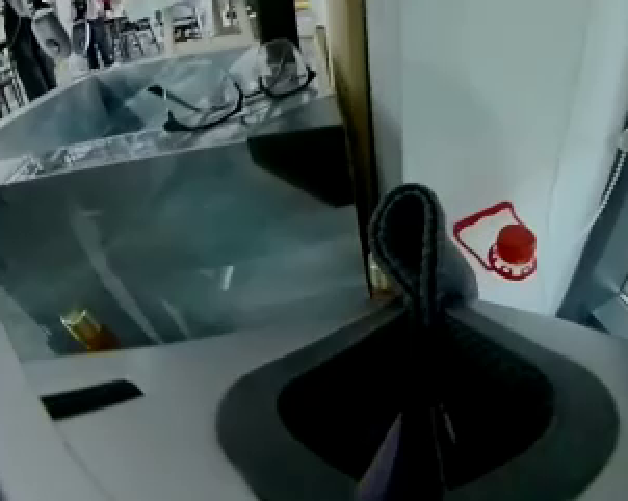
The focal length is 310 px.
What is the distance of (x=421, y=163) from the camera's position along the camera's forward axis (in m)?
0.203

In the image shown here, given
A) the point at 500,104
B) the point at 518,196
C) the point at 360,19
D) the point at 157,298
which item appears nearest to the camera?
the point at 500,104

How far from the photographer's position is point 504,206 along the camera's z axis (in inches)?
9.22

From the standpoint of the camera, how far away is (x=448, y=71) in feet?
0.514

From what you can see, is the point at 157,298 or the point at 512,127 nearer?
the point at 512,127

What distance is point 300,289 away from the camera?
0.271 meters

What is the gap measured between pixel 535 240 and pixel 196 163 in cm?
24.0

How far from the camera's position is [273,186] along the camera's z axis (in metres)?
0.205

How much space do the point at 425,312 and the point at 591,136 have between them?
0.819ft

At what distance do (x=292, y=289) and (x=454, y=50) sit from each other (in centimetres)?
21.7

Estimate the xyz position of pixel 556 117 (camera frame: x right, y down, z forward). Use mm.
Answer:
(187, -96, 178)

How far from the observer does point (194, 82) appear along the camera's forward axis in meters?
0.218

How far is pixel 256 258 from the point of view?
24.7 centimetres

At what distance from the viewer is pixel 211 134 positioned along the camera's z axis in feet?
0.638

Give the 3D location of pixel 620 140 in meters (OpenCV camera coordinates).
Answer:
(0.266, -0.080, 0.174)

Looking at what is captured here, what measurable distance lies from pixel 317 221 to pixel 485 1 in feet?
0.609

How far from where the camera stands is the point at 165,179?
0.657 feet

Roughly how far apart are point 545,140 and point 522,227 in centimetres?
7.8

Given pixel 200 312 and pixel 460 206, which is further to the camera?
pixel 200 312

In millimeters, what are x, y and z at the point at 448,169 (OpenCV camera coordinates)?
(96, -56, 208)

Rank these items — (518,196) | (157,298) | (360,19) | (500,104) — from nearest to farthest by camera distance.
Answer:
(500,104) < (360,19) < (518,196) < (157,298)

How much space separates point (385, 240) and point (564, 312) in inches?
17.87

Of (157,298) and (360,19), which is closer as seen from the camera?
(360,19)
